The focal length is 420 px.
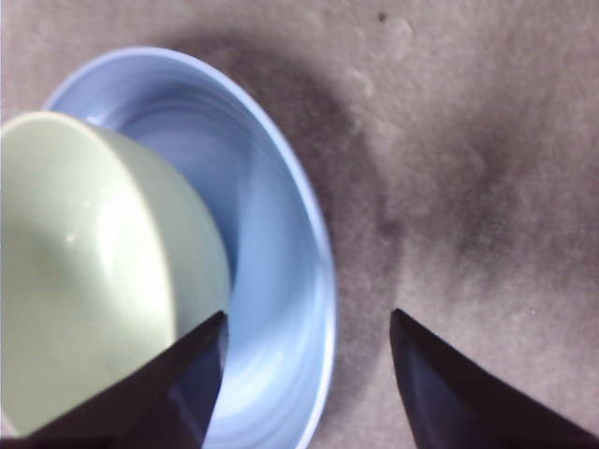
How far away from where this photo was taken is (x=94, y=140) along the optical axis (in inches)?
5.26

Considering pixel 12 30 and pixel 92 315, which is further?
pixel 12 30

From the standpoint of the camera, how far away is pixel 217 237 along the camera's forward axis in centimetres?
16.6

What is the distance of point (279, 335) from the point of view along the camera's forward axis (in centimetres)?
17.7

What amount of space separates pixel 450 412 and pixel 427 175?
3.28 inches

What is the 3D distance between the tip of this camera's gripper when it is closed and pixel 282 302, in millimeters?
52

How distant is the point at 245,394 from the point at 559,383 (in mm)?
123

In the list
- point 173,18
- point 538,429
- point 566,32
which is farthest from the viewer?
point 173,18

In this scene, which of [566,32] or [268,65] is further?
[268,65]

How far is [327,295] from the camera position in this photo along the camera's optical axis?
0.153m

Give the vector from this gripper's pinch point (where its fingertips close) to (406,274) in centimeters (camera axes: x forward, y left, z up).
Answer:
(2.7, -3.5, 1.1)

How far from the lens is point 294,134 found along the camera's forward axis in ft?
0.554

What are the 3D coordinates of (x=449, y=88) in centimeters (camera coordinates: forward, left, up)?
(13.9, -4.7, 4.4)

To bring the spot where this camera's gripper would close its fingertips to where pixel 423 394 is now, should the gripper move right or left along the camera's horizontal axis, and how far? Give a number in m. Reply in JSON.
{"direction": "right", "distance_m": 0.025}

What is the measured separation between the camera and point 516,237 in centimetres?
13.3

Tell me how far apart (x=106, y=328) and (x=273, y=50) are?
15.8cm

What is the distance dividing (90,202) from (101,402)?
6.09 inches

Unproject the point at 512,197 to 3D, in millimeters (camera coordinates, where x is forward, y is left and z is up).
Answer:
(132, -64, 8)

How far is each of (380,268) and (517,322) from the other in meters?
0.047

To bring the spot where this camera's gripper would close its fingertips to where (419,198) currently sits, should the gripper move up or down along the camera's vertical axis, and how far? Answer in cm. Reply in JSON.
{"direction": "up", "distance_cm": 3.8}

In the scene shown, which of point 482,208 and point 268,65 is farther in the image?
point 268,65

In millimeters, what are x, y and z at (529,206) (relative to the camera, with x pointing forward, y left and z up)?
(130, -68, 5)

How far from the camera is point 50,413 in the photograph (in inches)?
6.98

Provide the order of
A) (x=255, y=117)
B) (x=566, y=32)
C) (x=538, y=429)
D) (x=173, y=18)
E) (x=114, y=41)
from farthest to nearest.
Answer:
1. (x=114, y=41)
2. (x=173, y=18)
3. (x=255, y=117)
4. (x=566, y=32)
5. (x=538, y=429)

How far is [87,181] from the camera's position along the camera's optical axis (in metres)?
0.198

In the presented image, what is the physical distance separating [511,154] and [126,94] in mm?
167

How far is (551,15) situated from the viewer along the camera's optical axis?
0.124 m
